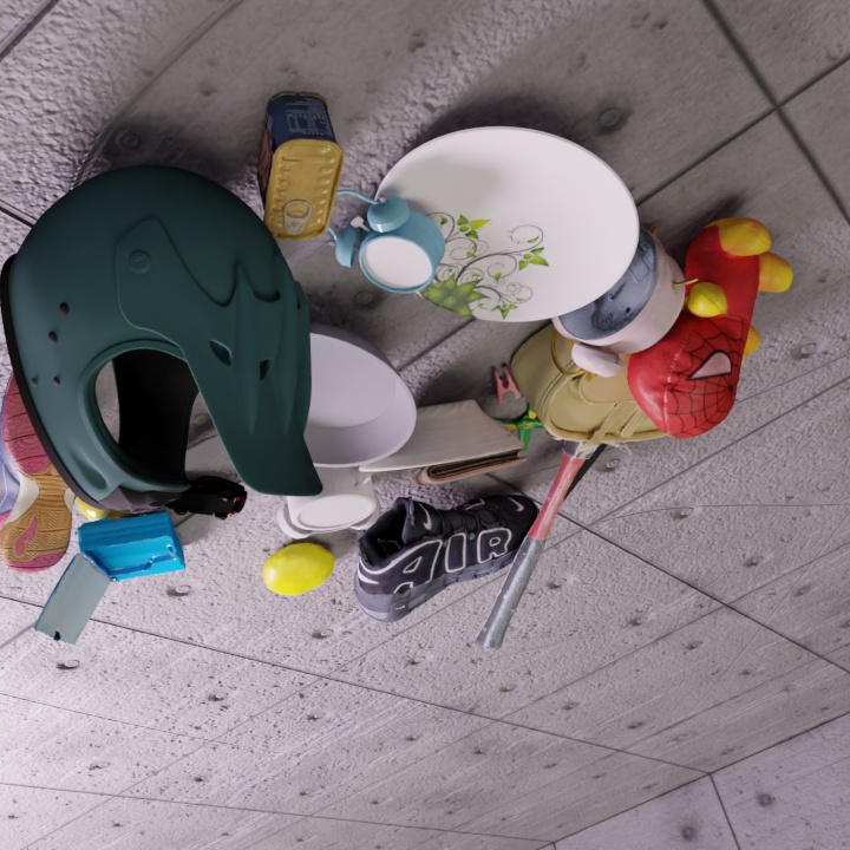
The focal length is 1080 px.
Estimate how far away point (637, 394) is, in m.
1.11
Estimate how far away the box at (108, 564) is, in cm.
115.9
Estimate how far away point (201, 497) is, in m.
1.17
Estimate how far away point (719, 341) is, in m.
1.00
